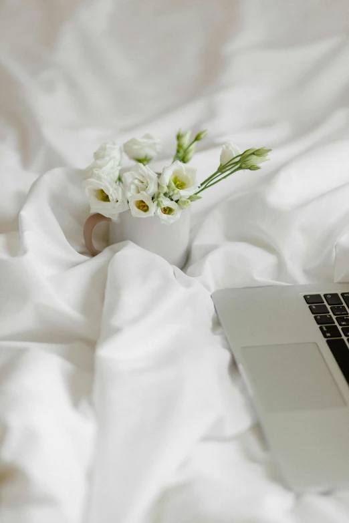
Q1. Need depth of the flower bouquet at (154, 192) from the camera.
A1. 88.2 cm

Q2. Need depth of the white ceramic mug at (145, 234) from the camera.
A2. 92.9 cm

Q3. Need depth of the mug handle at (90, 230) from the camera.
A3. 95.0 cm

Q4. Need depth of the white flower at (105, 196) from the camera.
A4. 89.8 cm

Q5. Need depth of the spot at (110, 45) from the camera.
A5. 108.3 cm

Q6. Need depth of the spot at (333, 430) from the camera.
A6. 77.2 cm

